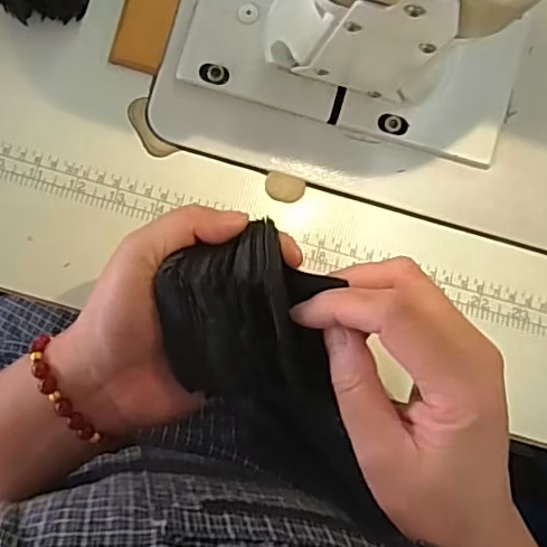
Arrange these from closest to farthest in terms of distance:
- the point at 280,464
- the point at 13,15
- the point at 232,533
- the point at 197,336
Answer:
the point at 232,533 < the point at 197,336 < the point at 13,15 < the point at 280,464

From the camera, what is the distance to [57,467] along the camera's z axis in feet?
0.995

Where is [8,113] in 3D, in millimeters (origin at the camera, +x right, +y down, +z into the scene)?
(-164, -99, 368)

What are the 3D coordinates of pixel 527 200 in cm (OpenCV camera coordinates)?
(15.5, -4.7, 40.8)

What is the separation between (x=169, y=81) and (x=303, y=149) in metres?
0.094

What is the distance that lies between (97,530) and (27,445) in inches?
3.22

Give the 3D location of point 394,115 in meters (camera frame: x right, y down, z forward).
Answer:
(0.072, -0.097, 0.386)

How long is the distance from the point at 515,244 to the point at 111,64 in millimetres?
274

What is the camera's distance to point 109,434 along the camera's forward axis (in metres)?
0.303

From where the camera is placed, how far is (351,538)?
266 millimetres

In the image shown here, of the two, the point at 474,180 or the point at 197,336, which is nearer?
the point at 197,336

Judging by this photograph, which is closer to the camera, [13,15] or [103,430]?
[103,430]

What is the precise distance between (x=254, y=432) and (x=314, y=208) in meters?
0.182

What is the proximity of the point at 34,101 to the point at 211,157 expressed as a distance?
0.116m

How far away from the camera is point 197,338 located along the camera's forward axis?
11.44 inches

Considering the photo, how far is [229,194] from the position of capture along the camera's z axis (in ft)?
1.253

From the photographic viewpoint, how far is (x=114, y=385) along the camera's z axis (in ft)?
0.975

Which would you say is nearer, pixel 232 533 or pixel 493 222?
pixel 232 533

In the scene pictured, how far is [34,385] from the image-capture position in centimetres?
29.2

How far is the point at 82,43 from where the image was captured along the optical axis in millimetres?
376

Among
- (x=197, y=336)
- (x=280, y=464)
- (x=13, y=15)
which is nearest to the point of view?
(x=197, y=336)

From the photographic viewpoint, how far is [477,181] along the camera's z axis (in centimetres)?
40.3

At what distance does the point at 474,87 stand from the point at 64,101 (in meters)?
0.252
